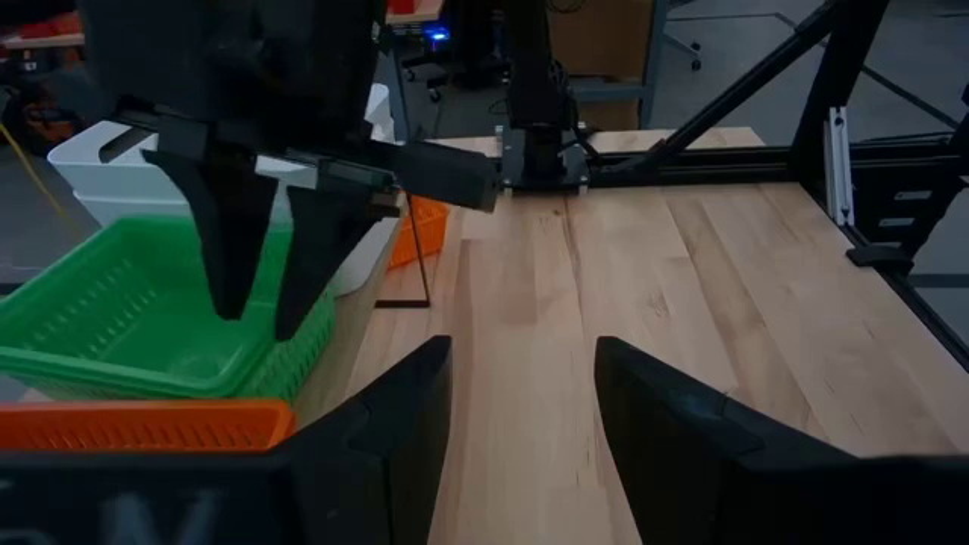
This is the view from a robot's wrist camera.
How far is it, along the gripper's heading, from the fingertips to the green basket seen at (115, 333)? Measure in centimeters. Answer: 18.2 cm
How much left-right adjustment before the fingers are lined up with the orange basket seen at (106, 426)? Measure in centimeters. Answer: left 18.1 cm
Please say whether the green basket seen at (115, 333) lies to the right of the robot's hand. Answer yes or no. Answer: no
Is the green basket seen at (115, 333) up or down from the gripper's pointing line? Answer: down
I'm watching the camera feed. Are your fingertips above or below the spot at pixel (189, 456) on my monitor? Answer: above
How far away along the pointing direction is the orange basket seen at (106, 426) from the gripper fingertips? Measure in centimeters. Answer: 8.4 cm
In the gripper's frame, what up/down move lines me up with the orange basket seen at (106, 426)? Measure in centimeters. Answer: down 8.2 cm
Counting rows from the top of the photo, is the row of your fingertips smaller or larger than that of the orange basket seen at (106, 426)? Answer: smaller
